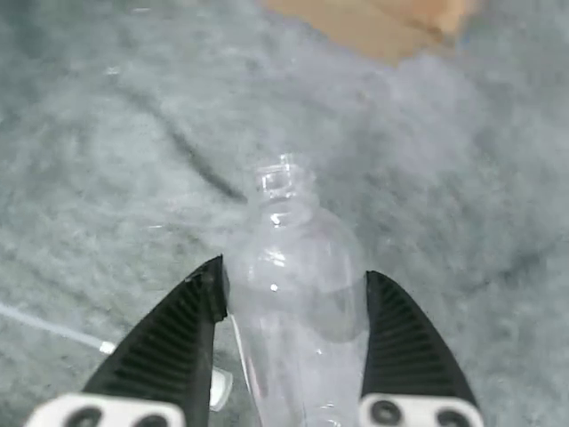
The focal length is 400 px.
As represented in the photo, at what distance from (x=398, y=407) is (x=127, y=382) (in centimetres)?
5.3

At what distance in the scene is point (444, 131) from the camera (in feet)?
0.53

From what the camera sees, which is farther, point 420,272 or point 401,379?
point 420,272

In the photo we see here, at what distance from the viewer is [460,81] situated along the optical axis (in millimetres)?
156

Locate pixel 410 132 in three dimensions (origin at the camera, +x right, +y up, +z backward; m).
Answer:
(0.052, 0.032, -0.163)

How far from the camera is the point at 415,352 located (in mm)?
93

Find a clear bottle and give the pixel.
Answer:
[289, 241]

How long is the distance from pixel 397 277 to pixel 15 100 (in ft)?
0.57

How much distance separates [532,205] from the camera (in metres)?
0.17

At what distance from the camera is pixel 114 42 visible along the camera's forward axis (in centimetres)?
15.7

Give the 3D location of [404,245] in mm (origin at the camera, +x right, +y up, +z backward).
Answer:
(55, -15, -179)

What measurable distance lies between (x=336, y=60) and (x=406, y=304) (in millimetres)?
99

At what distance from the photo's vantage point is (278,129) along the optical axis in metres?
0.17

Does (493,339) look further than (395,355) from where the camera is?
Yes

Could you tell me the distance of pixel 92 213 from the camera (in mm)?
173

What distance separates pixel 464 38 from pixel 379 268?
9.8cm

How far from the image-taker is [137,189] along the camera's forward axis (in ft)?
0.56
